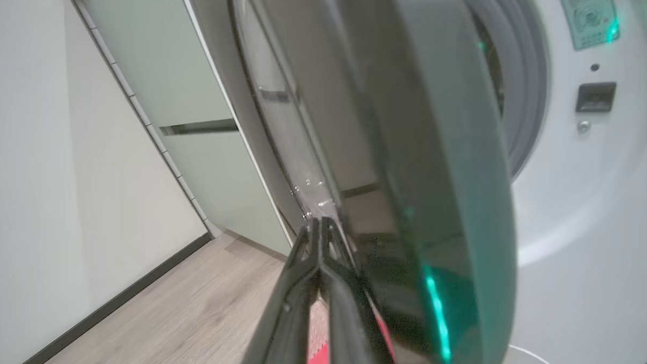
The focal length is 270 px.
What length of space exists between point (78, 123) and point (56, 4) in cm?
33.1

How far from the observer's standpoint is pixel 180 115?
0.744 meters

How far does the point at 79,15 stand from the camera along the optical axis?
766mm

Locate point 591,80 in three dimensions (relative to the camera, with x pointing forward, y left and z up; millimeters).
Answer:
(205, -208, 80)

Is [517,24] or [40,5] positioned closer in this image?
[517,24]

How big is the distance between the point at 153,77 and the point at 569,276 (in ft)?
3.079

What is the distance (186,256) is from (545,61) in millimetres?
1225

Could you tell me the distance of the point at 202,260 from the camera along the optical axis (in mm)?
1035

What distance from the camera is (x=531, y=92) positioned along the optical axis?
235 millimetres

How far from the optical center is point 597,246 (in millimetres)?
236

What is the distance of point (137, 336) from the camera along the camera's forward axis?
2.481ft

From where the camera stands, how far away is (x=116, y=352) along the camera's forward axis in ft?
2.368

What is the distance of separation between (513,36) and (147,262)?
3.956ft

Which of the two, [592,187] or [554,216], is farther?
[554,216]

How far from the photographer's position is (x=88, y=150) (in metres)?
0.816

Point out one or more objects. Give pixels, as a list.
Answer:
- washing machine door (447, 177)

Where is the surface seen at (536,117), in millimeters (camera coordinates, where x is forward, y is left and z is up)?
(242, -192, 58)

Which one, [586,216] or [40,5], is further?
[40,5]
